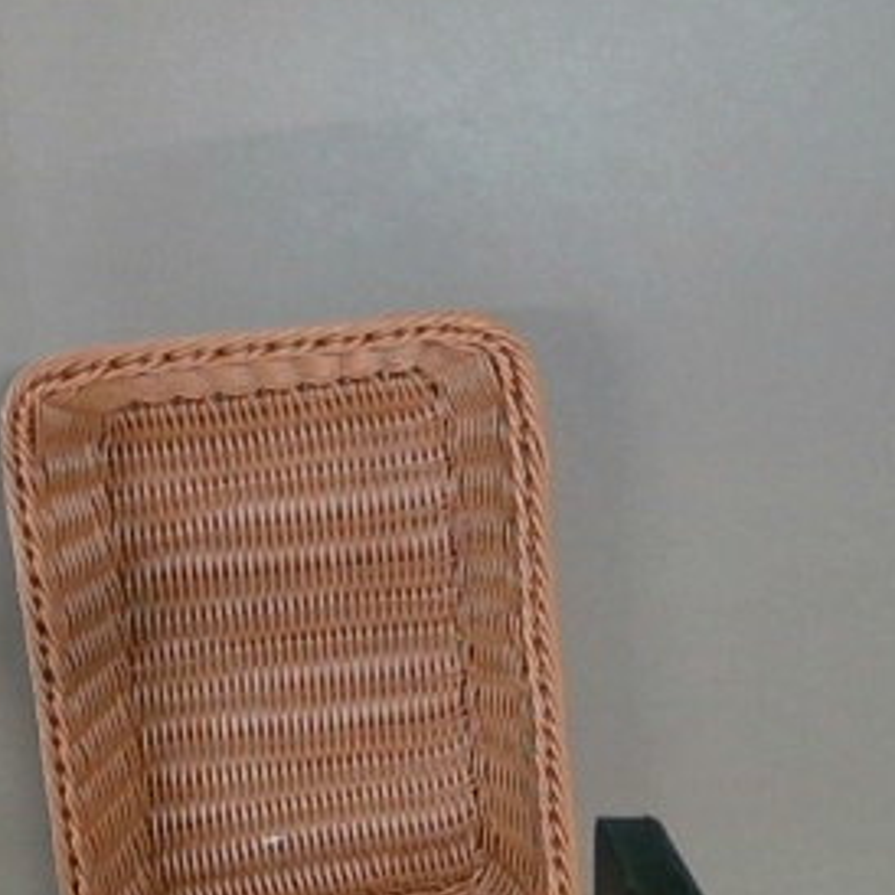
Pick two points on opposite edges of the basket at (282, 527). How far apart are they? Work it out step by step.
Physical size ≈ 24.1 cm
Edges: (42, 707), (555, 655)
Size in the image = sqrt((555 - 42)^2 + (707 - 655)^2) = 516 px
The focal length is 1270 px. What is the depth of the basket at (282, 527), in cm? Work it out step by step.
Depth = focal length * physical size / size in the image = 1270 * 24.1 / 516 = 59.3 cm
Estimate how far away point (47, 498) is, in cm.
59.5
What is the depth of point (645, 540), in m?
0.635
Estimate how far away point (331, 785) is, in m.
0.650
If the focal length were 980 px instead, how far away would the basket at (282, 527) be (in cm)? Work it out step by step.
Depth = focal length * physical size / size in the image = 980 * 24.1 / 516 = 45.8 cm
